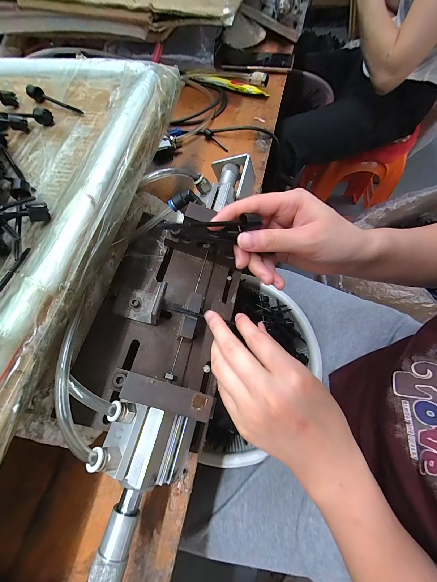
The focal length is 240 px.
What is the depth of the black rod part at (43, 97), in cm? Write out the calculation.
Opposite edges: (27, 85), (83, 115)
True span ≈ 7.8 cm
Apparent span = √((83 − 27)² + (115 − 85)²) = 64 px
Distance from the camera = focal length × true span / apparent span = 240 × 7.8 / 64 = 29.2 cm
